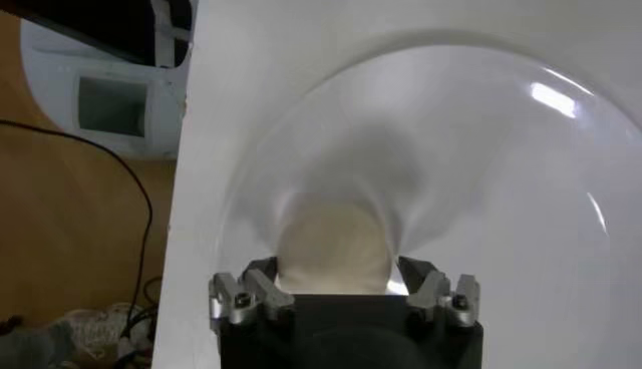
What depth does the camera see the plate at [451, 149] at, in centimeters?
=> About 23.4 cm from the camera.
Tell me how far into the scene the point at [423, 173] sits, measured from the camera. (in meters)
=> Roughly 0.237 m from the viewpoint.
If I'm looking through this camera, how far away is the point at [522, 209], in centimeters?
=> I'd estimate 23.5 cm.
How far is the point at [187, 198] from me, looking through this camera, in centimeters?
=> Approximately 25.1 cm.
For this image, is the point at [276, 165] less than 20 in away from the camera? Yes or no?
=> yes
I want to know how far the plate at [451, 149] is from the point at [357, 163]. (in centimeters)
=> Close to 6.8 cm.
